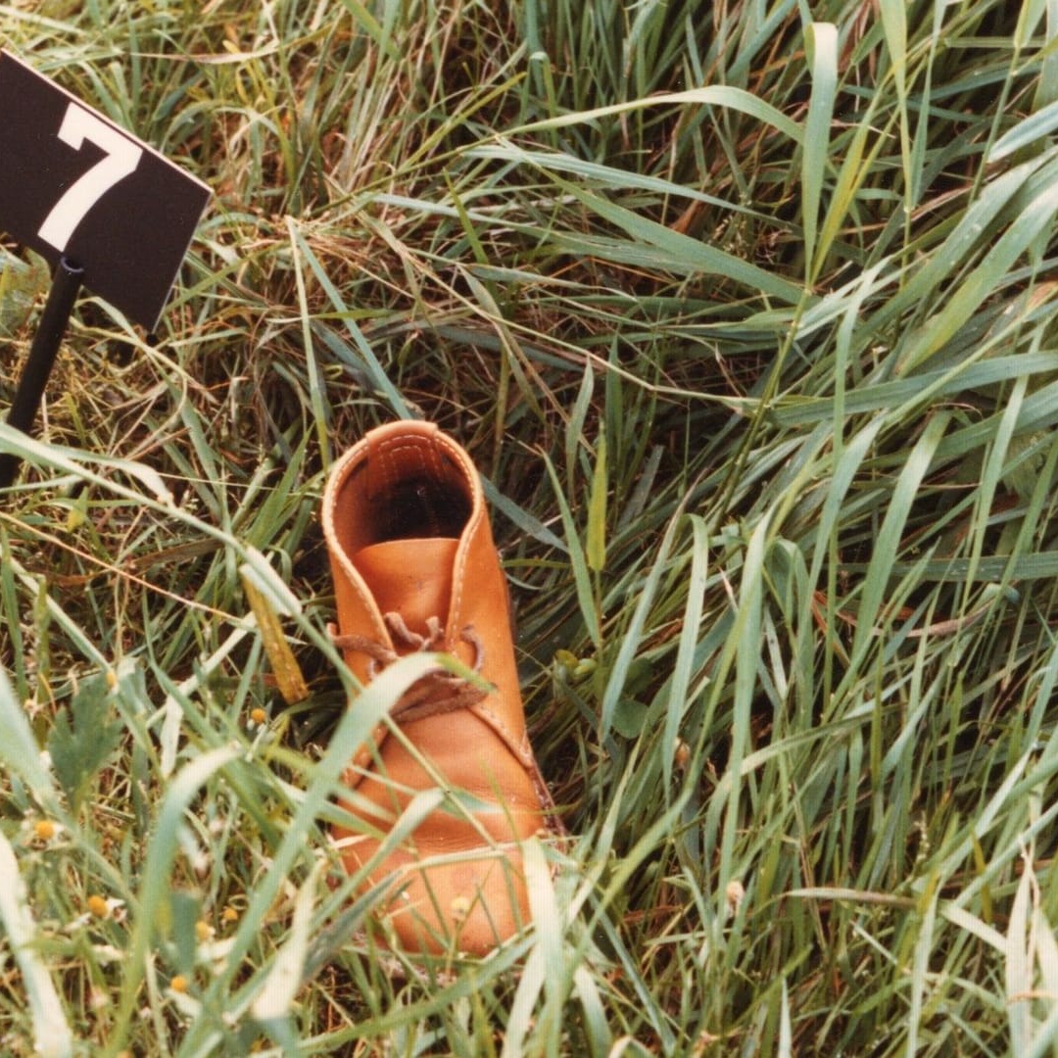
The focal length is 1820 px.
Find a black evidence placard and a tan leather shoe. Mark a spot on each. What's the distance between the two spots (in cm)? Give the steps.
Black evidence placard: at (79, 191), depth ≈ 85.1 cm
Tan leather shoe: at (445, 716), depth ≈ 90.7 cm
Offset in the image plane ≈ 30.7 cm
Depth offset = 90.7 - 85.1 = 5.6 cm
Total distance = √(offset in the image plane² + depth offset²) = √(30.7² + 5.6²) = 31.2 cm
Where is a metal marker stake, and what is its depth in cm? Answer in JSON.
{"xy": [38, 367], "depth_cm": 89.7}
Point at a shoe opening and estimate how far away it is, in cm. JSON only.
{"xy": [403, 494], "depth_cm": 97.0}
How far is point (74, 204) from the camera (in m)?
0.853
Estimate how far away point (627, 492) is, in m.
0.976
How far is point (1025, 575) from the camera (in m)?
0.879
